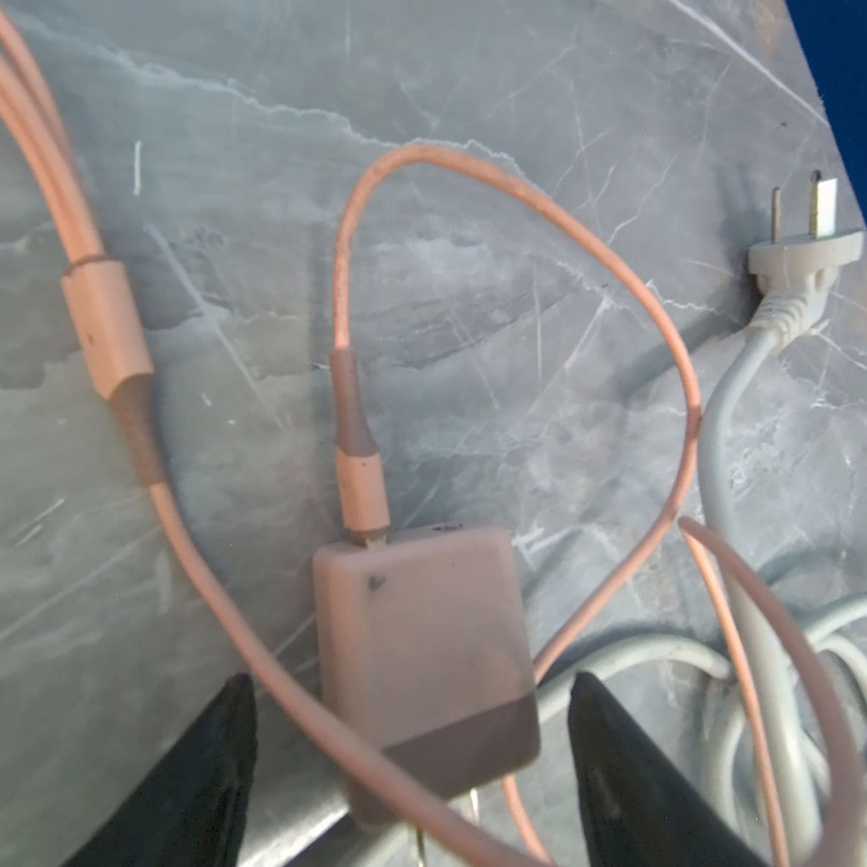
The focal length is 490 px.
(1) The plug @ (795,263) — how much sideways and how much up or down to line up? Roughly is fine. Reply in plain English.
Solution: Just 0.13 m right and 0.06 m up.
(2) how far is the plug @ (795,263) in front of gripper along the direction its pointing
Roughly is fine. Reply in plain English.
Solution: Roughly 0.10 m.
